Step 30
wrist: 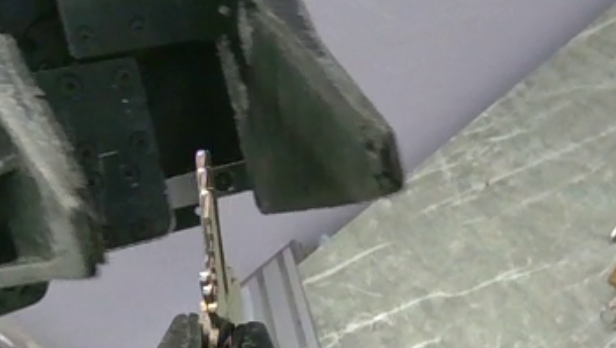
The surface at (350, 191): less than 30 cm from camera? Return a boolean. true
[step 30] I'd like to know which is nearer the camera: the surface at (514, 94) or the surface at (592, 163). surface at (592, 163)
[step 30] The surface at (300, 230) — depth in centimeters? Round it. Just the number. 80
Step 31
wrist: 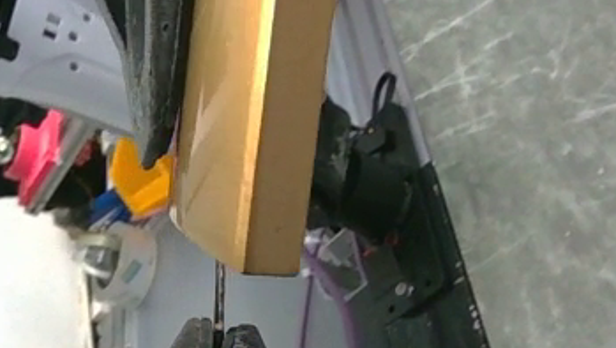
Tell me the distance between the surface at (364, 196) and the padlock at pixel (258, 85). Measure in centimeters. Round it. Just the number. 50
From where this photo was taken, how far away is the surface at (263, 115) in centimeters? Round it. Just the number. 11
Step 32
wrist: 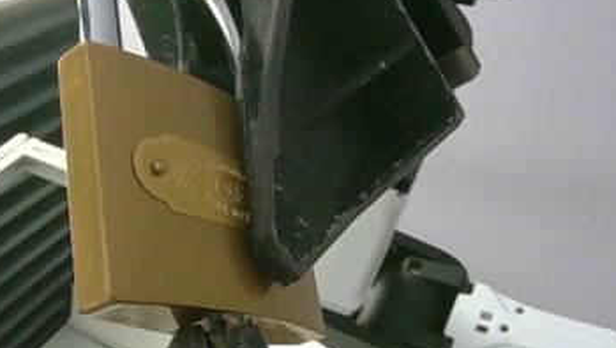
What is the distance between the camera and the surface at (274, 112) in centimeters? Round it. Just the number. 16
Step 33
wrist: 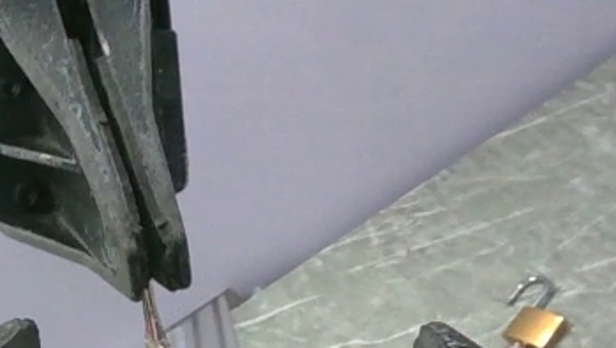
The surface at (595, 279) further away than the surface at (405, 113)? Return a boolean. false
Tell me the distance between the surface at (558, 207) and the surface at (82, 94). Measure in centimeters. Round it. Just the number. 58
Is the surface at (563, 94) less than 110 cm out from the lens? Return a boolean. true
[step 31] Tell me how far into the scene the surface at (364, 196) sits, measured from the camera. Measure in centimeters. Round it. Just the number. 60
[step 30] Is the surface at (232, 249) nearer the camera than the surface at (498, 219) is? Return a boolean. false
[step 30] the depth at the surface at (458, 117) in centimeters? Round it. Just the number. 75
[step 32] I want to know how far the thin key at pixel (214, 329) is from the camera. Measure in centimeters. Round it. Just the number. 14
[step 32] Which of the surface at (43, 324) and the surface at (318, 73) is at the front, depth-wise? surface at (318, 73)
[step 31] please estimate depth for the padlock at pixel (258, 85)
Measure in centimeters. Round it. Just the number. 11
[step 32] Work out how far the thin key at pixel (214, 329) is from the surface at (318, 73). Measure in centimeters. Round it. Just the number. 7
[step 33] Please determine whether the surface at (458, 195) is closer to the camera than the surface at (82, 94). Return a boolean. false
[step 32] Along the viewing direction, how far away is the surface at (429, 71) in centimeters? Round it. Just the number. 20
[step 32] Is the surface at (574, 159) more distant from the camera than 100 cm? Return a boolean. false
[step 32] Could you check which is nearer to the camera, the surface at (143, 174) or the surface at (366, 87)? surface at (143, 174)
